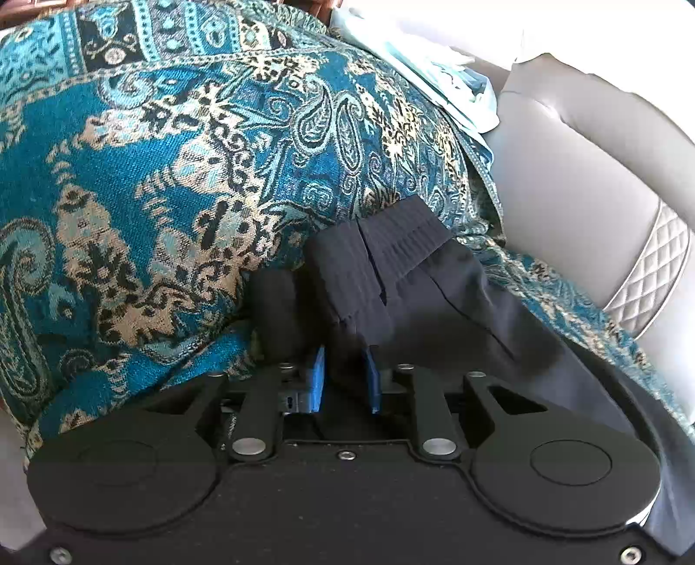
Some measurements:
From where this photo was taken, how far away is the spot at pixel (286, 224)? 18.5 centimetres
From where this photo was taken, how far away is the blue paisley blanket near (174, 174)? 12.7 centimetres
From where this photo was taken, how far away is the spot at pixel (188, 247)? 13.7 centimetres
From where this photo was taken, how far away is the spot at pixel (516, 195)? 43.7 centimetres
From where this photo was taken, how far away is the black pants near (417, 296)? 18.6 centimetres
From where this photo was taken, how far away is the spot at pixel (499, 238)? 44.8 centimetres
